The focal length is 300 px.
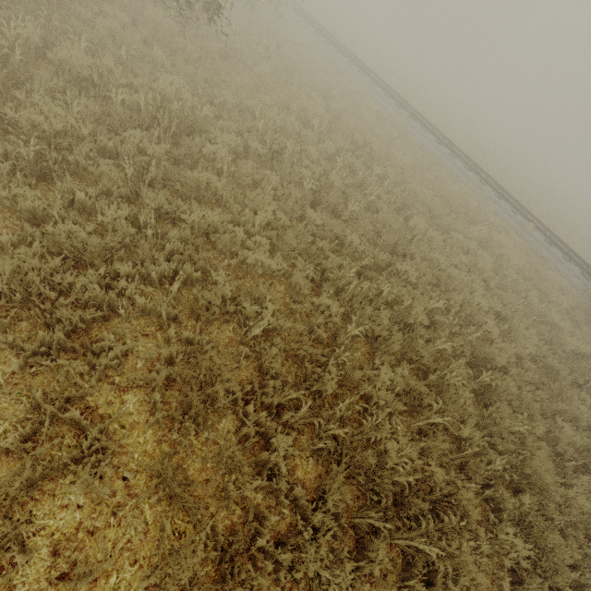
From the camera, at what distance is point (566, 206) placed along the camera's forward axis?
95.1 feet

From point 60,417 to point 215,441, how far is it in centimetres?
154

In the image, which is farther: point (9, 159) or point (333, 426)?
point (9, 159)

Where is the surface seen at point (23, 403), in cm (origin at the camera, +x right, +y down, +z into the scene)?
(-257, 102, 280)

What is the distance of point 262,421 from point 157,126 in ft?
19.6

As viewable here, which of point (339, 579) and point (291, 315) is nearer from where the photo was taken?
point (339, 579)

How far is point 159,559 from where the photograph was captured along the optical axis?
2.55m

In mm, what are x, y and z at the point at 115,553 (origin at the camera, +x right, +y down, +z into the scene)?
(-1542, 2216, 2537)

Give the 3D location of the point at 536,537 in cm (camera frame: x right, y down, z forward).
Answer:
(329, 330, 402)

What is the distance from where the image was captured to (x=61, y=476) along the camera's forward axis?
259 cm

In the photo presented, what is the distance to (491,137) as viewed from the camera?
33.4m

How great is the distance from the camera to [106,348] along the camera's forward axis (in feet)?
10.4

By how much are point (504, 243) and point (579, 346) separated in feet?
14.2

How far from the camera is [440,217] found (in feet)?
34.0

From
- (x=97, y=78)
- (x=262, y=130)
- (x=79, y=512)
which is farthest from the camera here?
(x=262, y=130)

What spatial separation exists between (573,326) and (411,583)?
11.8 metres

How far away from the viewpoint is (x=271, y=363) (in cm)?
406

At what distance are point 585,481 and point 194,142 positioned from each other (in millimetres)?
9865

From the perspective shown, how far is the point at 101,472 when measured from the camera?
2.79 metres

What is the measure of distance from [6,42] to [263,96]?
244 inches

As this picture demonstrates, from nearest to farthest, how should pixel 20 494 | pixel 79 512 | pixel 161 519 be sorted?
pixel 20 494 < pixel 79 512 < pixel 161 519

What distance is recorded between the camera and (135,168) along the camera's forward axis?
16.3ft

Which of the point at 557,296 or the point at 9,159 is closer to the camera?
the point at 9,159
